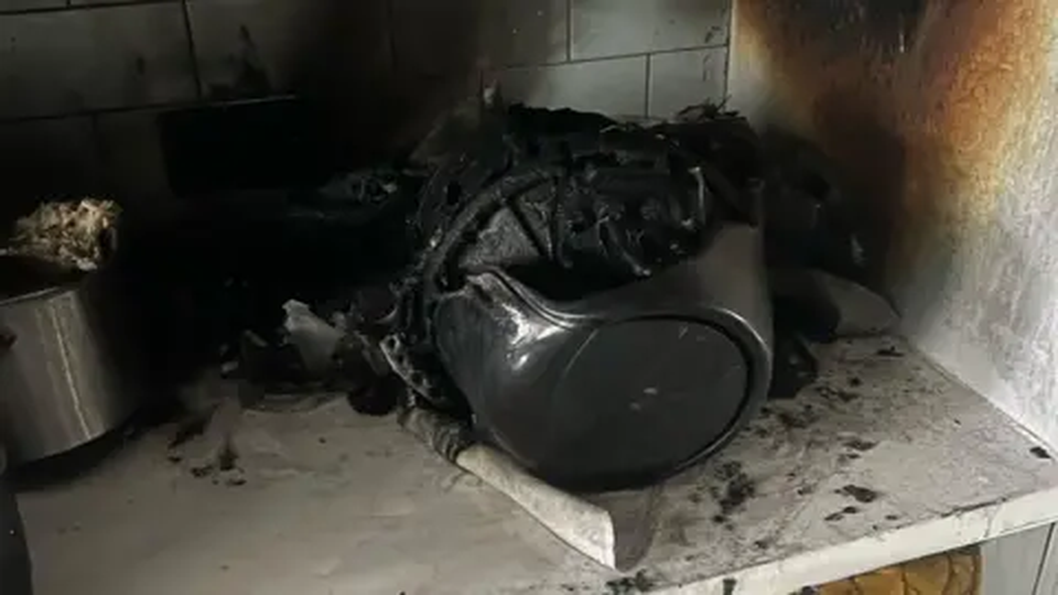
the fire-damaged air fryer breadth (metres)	0.29
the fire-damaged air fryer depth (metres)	1.33
